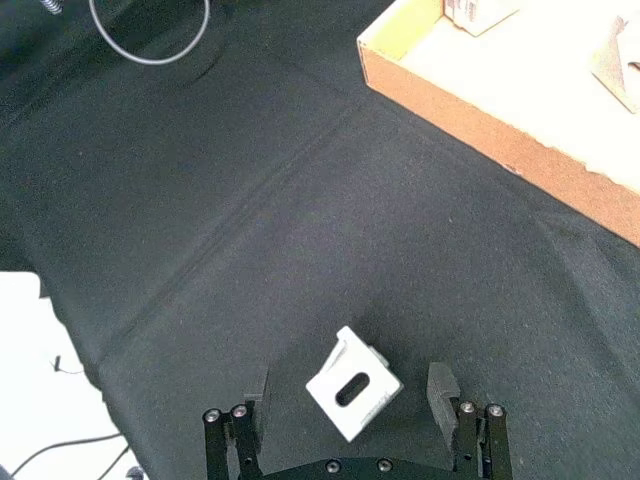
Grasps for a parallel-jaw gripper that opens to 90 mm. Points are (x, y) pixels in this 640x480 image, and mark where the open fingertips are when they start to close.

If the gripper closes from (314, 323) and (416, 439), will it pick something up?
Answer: Yes

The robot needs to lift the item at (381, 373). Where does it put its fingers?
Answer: [[328, 328], [397, 431]]

